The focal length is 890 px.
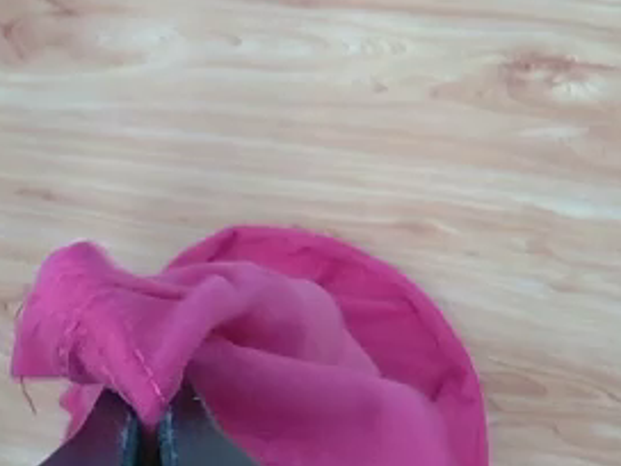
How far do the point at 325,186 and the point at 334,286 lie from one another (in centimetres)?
5.9

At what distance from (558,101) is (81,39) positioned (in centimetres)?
27.7

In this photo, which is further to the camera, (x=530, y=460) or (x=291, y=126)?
(x=291, y=126)

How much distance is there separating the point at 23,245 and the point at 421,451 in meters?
0.33

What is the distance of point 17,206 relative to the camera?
1.636 feet

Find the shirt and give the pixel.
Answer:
(238,355)

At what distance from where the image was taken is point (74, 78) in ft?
1.73

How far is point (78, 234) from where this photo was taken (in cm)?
49.2

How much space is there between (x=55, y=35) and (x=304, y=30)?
15.3 cm

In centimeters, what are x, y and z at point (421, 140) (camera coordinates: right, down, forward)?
(5.8, -5.0, 50.2)

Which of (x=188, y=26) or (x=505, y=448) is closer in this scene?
(x=505, y=448)

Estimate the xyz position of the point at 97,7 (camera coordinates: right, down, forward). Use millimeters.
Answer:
(-133, -140, 542)

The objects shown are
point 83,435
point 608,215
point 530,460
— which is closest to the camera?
point 83,435

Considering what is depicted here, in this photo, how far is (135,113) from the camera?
0.52m

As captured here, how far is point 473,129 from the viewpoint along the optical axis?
50.3cm

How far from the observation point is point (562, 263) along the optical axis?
0.47 meters

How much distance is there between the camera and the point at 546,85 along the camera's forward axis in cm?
51.0

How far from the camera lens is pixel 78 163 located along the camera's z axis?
50.6 cm
